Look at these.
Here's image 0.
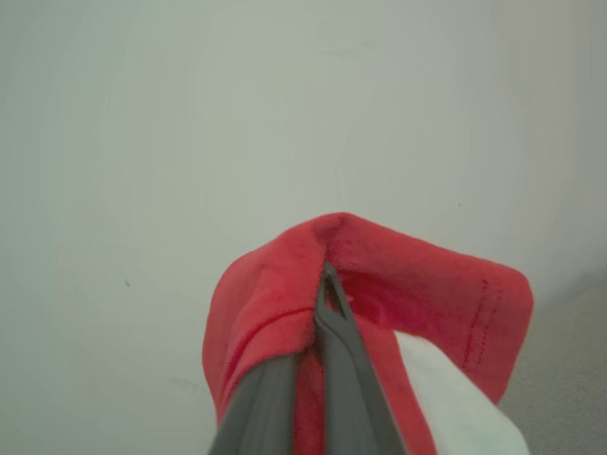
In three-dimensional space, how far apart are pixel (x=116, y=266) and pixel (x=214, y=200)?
It comes to 15.1 centimeters.
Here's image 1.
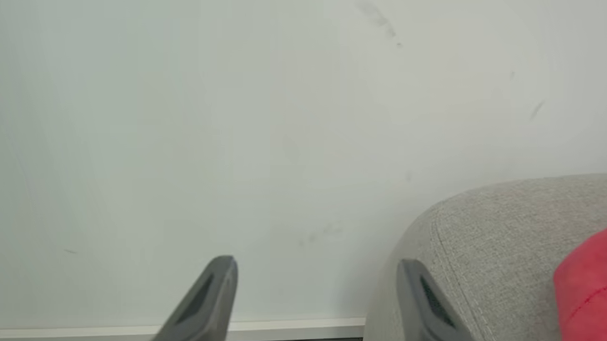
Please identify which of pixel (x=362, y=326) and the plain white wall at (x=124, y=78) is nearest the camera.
That's the plain white wall at (x=124, y=78).
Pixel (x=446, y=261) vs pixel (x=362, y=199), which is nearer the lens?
Pixel (x=446, y=261) is closer to the camera.
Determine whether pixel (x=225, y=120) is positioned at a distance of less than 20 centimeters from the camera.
No.
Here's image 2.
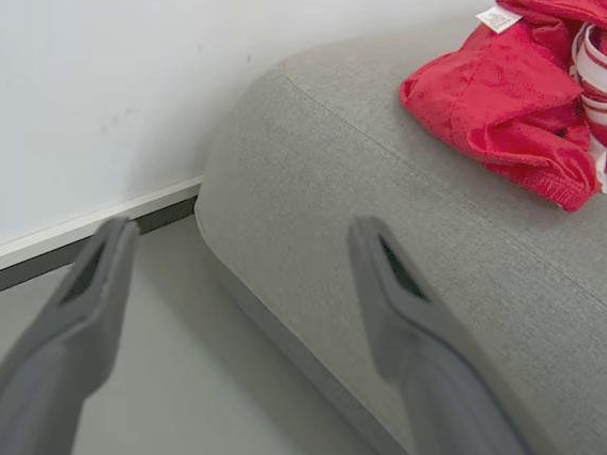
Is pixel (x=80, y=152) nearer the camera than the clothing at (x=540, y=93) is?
No.
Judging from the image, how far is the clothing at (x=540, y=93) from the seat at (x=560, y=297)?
That's roughly 15.4 centimeters.
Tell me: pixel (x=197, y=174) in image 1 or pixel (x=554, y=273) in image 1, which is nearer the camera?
The nearer one is pixel (x=554, y=273) in image 1.
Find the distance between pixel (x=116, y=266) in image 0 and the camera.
Approximately 40.0 centimeters.
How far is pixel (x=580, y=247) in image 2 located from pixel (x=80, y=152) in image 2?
The distance is about 48.2 centimeters.
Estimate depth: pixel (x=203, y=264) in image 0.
Close to 42.7 centimeters.
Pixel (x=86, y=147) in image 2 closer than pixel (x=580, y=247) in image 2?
No.
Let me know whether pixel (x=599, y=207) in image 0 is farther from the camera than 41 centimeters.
Yes.
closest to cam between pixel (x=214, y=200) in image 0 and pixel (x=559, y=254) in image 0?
Pixel (x=214, y=200) in image 0 is in front.
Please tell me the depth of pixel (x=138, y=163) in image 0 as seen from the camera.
Its depth is about 40.4 centimeters.
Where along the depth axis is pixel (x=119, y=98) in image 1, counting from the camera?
40.4 centimeters.
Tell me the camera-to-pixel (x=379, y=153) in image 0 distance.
About 48.2 centimeters from the camera.
